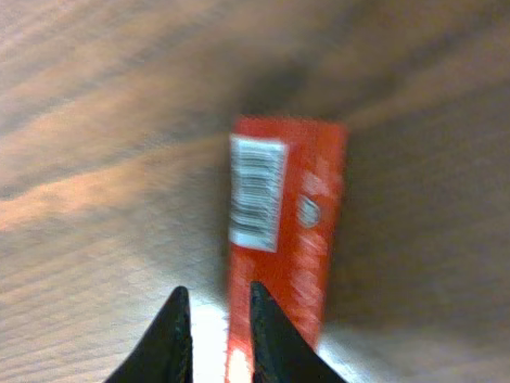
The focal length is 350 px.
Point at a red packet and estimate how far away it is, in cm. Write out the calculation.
Pixel: (287, 150)
Edge pixels: (231, 249), (328, 251)
Apparent size = √((328 − 231)² + (251 − 249)²) = 97 px
Physical size ≈ 2.9 cm
Depth = focal length × physical size ÷ apparent size = 350 × 2.9 ÷ 97 = 10.5 cm
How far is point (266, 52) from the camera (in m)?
0.115
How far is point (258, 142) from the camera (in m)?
0.102
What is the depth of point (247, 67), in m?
0.117
